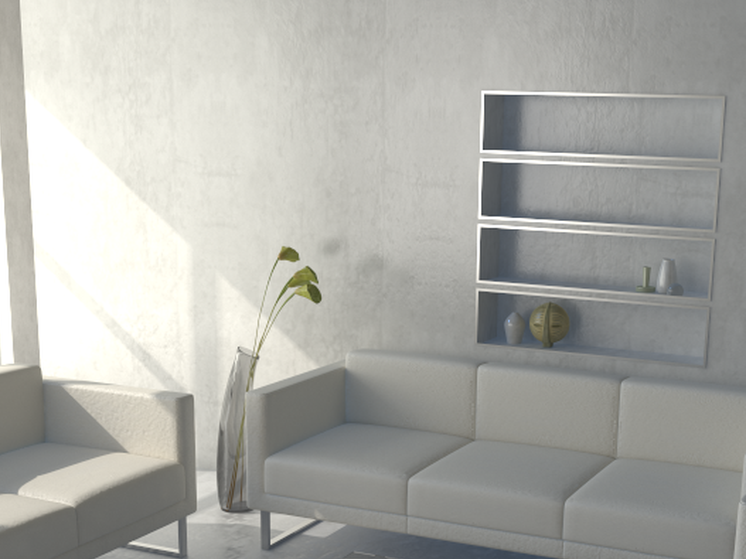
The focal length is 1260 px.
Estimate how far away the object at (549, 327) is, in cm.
499.2
